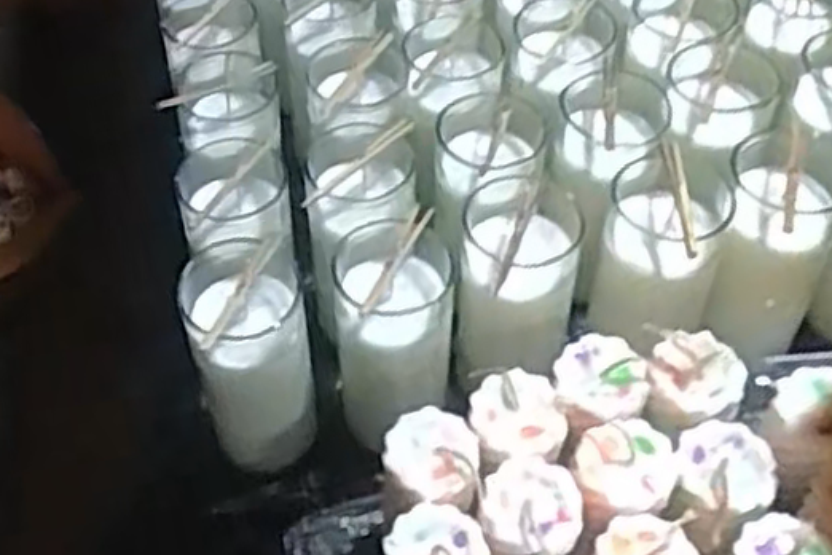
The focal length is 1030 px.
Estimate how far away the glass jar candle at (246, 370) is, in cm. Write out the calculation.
Edges: (228, 242), (278, 471)
Real size ≈ 14.9 cm
Size in the image = sqrt((278 - 228)^2 + (471 - 242)^2) = 234 px
Depth = focal length * real size / size in the image = 1030 * 14.9 / 234 = 65.6 cm
